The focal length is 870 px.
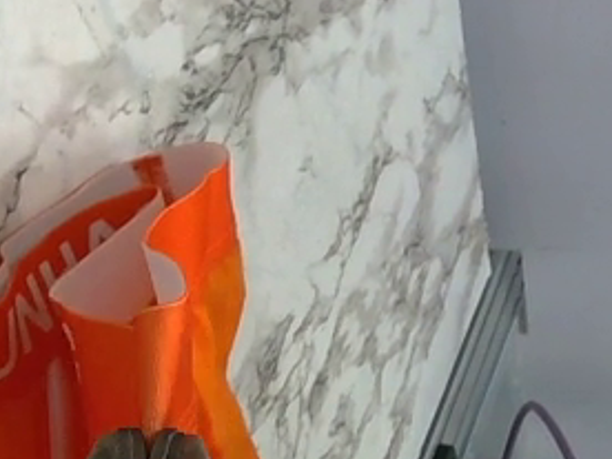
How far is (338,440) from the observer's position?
0.45 meters

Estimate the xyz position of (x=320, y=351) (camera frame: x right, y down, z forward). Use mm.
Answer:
(7, 59, 423)

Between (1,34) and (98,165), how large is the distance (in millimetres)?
52

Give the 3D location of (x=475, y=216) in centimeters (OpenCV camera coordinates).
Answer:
(12.4, -0.8, 67.3)

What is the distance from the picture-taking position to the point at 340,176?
436mm

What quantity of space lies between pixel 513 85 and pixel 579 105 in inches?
1.87

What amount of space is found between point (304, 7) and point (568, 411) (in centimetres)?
57.2

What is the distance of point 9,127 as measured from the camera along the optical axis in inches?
9.05

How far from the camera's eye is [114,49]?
0.891 feet

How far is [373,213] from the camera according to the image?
0.48 m

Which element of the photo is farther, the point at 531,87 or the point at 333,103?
the point at 531,87

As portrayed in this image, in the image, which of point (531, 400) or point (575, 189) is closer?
point (575, 189)

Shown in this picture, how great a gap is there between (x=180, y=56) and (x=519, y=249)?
0.50 m

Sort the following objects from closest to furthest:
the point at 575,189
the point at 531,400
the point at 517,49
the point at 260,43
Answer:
1. the point at 260,43
2. the point at 517,49
3. the point at 575,189
4. the point at 531,400

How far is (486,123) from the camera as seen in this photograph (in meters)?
0.68

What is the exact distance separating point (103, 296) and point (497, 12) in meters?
0.51

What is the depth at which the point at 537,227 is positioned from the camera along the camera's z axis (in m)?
0.73

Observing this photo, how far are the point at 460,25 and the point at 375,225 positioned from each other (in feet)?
0.62

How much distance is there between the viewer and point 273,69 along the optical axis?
1.207 feet

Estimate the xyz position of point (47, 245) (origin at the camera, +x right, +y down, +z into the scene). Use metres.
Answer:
(-0.067, 0.004, 0.221)

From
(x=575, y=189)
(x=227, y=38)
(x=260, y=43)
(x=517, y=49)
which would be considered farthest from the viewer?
(x=575, y=189)

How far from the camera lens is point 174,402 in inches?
5.65

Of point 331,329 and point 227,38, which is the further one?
point 331,329
